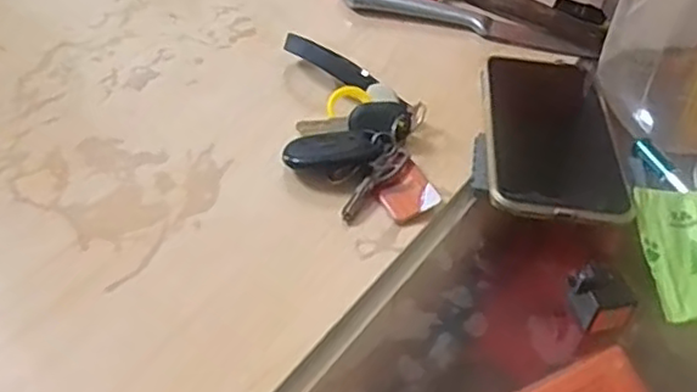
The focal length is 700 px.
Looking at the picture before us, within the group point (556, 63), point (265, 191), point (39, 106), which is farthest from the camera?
point (556, 63)

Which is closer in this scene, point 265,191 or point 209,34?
point 265,191

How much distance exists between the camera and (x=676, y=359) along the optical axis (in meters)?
0.484

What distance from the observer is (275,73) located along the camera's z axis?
1.556 feet

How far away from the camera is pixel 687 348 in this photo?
489 mm

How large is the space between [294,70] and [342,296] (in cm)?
19.2

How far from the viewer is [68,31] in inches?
19.73

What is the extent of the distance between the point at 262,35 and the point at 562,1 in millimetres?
228

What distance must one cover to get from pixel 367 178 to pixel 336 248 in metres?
0.048

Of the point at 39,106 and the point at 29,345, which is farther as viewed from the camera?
the point at 39,106

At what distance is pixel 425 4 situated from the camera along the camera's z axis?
0.509m

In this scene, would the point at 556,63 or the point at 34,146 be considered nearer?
the point at 34,146

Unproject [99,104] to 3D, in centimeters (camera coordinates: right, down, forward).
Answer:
(-15.9, -5.9, 44.1)

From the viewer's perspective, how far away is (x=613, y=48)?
0.445m

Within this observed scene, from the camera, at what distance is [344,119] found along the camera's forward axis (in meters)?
0.428

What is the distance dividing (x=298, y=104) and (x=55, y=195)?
0.522ft

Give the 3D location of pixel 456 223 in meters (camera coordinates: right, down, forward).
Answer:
(0.062, 0.015, 0.397)

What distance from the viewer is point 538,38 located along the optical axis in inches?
20.09

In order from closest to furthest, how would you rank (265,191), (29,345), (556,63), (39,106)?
(29,345) < (265,191) < (39,106) < (556,63)

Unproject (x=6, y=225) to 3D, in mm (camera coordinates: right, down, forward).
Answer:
(-184, 15, 378)

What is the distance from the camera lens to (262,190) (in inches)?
15.68

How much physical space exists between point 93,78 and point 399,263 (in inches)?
9.64

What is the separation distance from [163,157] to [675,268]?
288 millimetres
